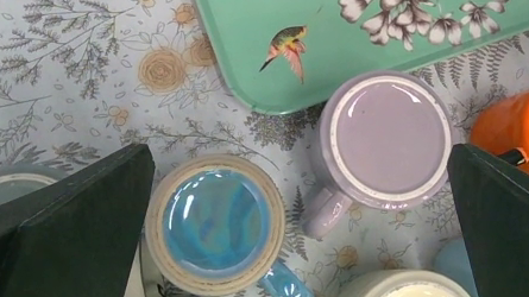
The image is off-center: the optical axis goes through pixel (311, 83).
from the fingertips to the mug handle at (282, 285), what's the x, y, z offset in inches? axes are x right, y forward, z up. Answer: (-0.6, 6.7, -4.3)
